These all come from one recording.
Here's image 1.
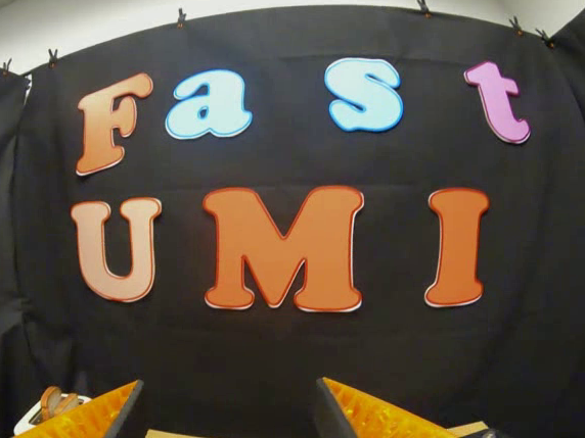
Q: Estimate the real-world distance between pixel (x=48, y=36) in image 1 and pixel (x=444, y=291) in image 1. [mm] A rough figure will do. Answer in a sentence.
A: Pixel (x=48, y=36) in image 1 and pixel (x=444, y=291) in image 1 sit about 1744 millimetres from each other.
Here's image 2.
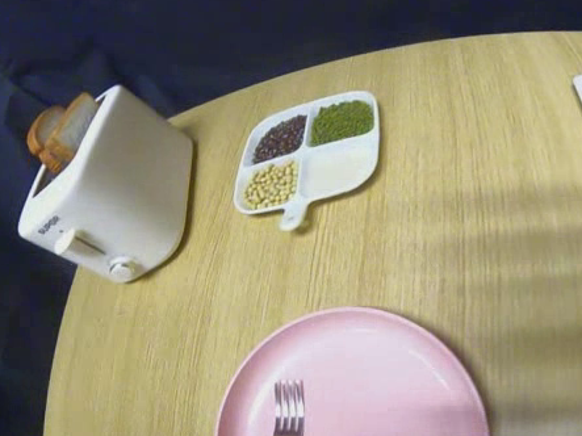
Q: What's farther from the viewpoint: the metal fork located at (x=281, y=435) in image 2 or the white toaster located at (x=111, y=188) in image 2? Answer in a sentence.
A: In terms of distance to the camera, between the metal fork located at (x=281, y=435) in image 2 and the white toaster located at (x=111, y=188) in image 2 the larger belongs to the white toaster.
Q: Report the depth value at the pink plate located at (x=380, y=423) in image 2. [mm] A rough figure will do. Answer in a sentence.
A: The estimated depth of the pink plate located at (x=380, y=423) in image 2 from the camera is 255 millimetres.
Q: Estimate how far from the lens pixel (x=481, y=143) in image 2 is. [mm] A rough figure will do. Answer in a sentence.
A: The camera's distance to pixel (x=481, y=143) in image 2 comes out to 357 millimetres.
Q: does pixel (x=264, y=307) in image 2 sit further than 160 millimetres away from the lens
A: Yes.
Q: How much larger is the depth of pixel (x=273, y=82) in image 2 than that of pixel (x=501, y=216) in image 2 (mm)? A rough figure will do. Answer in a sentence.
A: Compared with pixel (x=501, y=216) in image 2, pixel (x=273, y=82) in image 2 is farther from the lens by 303 millimetres.
